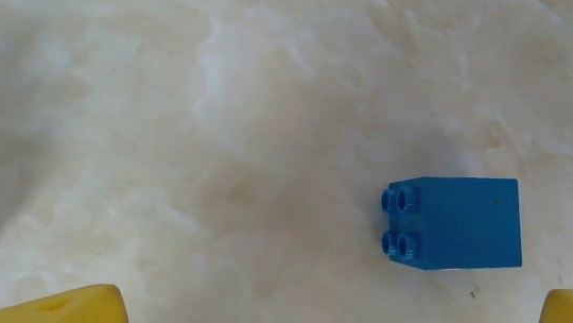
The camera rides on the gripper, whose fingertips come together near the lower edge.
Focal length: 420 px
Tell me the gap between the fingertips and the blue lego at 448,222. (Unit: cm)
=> roughly 6.5 cm
